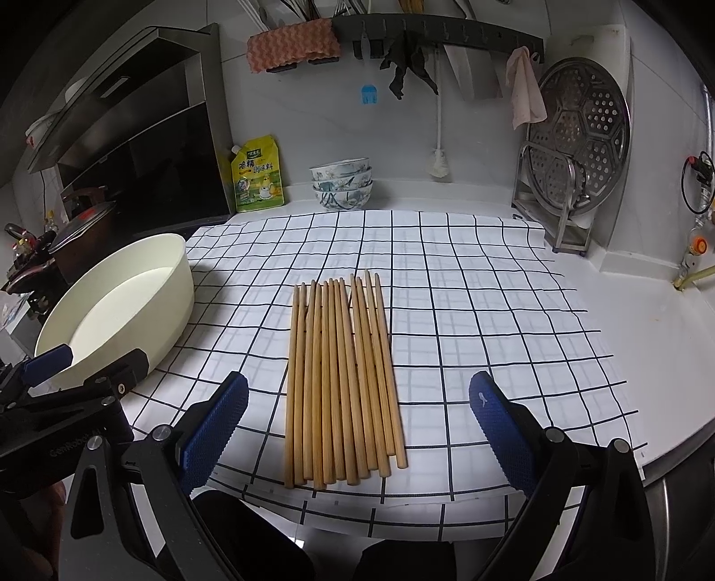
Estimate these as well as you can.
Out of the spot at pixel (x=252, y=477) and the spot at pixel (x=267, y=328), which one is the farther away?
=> spot at pixel (x=267, y=328)
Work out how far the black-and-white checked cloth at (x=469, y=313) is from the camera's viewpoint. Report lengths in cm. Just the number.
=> 28.6
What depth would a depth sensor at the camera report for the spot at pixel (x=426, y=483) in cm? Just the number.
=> 15.7
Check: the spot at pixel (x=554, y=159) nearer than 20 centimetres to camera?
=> No.
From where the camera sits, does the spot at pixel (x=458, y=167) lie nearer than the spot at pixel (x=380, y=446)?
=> No.
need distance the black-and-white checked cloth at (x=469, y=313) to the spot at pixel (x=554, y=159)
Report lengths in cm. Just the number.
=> 36.1
